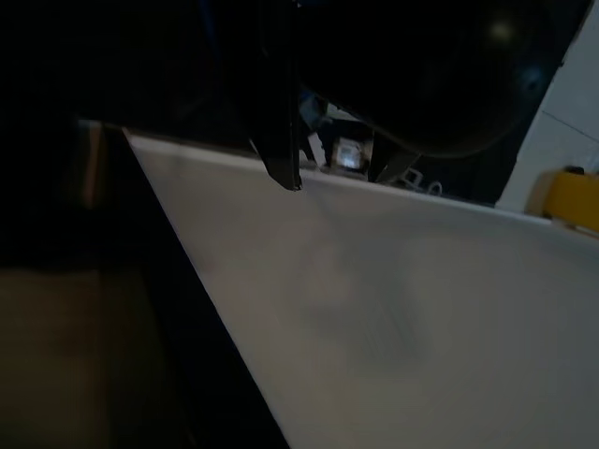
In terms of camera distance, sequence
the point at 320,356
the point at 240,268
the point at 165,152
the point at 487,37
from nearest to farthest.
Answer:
the point at 487,37
the point at 320,356
the point at 240,268
the point at 165,152

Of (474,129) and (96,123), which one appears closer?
(474,129)

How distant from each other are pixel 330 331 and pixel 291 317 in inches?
0.91

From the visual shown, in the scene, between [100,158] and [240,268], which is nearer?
[240,268]

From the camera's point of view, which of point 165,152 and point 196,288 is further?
point 165,152

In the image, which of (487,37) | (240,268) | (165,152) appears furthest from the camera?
(165,152)

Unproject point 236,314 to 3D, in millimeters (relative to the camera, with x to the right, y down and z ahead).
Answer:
(-35, 44, 196)

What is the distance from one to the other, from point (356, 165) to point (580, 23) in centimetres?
79.8

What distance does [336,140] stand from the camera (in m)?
0.81

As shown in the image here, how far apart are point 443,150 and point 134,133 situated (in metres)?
0.64

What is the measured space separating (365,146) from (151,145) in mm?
457

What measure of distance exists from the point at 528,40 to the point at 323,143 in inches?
30.25

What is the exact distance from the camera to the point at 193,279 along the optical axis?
20.9 centimetres

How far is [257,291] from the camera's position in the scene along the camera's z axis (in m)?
0.23

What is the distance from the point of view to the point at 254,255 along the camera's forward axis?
275 millimetres

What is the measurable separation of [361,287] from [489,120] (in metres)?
0.23

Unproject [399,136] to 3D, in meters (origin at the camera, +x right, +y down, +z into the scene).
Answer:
(0.017, -0.016, 0.064)

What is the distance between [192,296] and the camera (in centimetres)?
19.3

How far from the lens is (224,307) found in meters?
0.20

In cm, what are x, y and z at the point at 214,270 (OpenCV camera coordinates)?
(-5.5, 2.6, 23.6)

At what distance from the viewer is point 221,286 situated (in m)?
0.22

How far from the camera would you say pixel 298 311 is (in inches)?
8.55

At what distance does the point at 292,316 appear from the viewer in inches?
8.27
